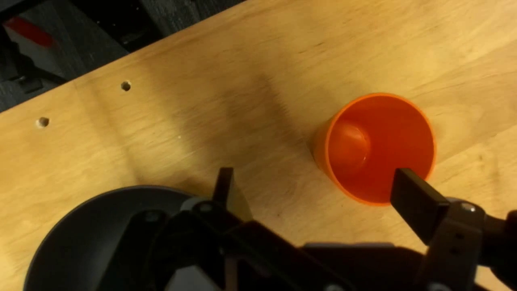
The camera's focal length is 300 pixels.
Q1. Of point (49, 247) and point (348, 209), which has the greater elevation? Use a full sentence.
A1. The one that's higher is point (49, 247).

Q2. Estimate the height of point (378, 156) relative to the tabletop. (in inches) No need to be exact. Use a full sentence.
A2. Measured up from the tabletop, point (378, 156) is at 1 inch.

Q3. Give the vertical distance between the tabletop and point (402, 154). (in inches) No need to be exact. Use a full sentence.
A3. Relative to the tabletop, the height of point (402, 154) is 2 inches.

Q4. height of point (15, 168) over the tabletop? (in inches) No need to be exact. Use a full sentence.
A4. Point (15, 168) is 0 inches above the tabletop.

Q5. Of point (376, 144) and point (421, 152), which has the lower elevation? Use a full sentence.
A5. The one that's lower is point (376, 144).

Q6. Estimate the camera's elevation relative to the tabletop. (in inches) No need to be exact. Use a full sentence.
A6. The lens's height over the tabletop is 11 inches.

